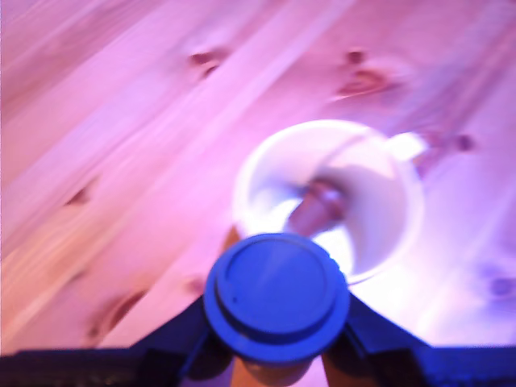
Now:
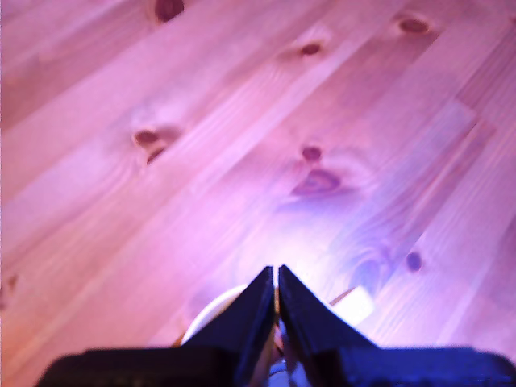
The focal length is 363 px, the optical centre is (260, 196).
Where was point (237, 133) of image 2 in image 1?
[281, 47]
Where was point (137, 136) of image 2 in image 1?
[191, 59]
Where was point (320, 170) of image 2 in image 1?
[364, 71]
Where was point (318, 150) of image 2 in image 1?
[361, 53]
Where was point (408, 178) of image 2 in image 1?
[454, 70]
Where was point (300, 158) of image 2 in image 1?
[343, 62]
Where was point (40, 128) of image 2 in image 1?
[109, 59]
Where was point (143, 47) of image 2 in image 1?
out of view
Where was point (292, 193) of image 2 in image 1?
[338, 93]
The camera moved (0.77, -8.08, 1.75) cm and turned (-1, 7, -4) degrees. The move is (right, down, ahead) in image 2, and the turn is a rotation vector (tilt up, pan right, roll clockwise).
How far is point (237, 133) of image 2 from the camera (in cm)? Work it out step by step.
In image 1: (281, 47)
Lens distortion: small
Without the rotation = (281, 47) rotated by (1, -7, 4) degrees = (247, 40)
Disparity in y = 40 − 133 = -93 px
Pixels from centre = 40 − 196 = -156 px
Depth = (focal length × move down − pixels from centre × move ahead) ÷ disparity = (363 × (-8.08) − (-156) × 1.75) ÷ (-93) = (-2933.04 − (-273)) ÷ (-93) = -2660.04 ÷ (-93) = 28.6 cm
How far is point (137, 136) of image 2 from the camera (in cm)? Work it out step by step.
In image 1: (191, 59)
Lens distortion: small
Without the rotation = (191, 59) rotated by (1, -7, 4) degrees = (154, 41)
Disparity in y = 41 − 136 = -95 px
Pixels from centre = 41 − 196 = -155 px
Depth = (focal length × move down − pixels from centre × move ahead) ÷ disparity = (363 × (-8.08) − (-155) × 1.75) ÷ (-95) = (-2933.04 − (-271.25)) ÷ (-95) = -2661.79 ÷ (-95) = 28.0 cm
